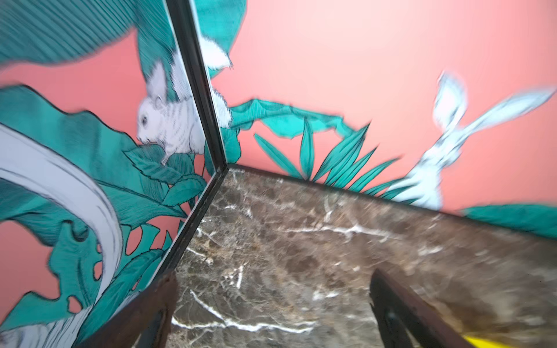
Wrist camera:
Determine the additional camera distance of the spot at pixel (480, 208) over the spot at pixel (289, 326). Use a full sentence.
The depth of the spot at pixel (480, 208) exceeds that of the spot at pixel (289, 326) by 140 mm.
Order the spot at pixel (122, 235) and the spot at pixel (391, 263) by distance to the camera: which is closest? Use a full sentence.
When the spot at pixel (122, 235) and the spot at pixel (391, 263) are compared by distance to the camera, the closer is the spot at pixel (122, 235).
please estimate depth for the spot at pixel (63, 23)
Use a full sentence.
The range from the camera to the spot at pixel (63, 23) is 213 mm.
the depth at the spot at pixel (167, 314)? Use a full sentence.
The camera is separated from the spot at pixel (167, 314) by 84 mm.
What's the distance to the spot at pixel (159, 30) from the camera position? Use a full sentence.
The camera is separated from the spot at pixel (159, 30) by 333 mm.
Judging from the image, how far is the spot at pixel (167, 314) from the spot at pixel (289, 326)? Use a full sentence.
A straight line from the spot at pixel (167, 314) to the spot at pixel (289, 326) would be 324 mm long.
